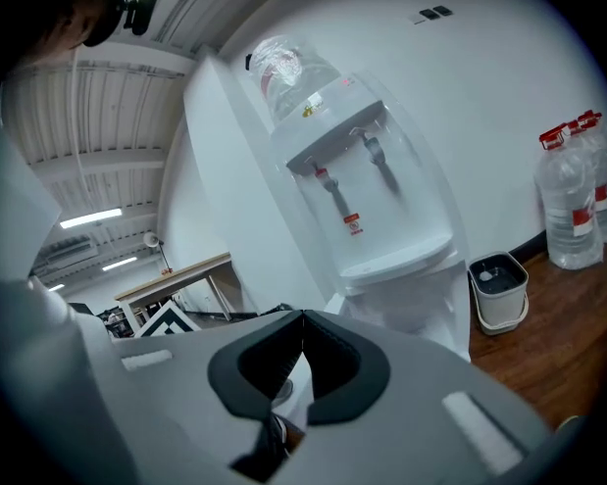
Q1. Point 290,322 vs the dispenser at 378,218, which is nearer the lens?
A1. Should be point 290,322.

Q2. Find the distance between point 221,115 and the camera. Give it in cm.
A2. About 62.0 cm.

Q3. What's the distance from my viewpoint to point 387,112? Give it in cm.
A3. Looks like 19.2 cm.

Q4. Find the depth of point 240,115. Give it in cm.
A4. I'd say 60.5 cm.

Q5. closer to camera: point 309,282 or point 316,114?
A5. Point 316,114 is in front.

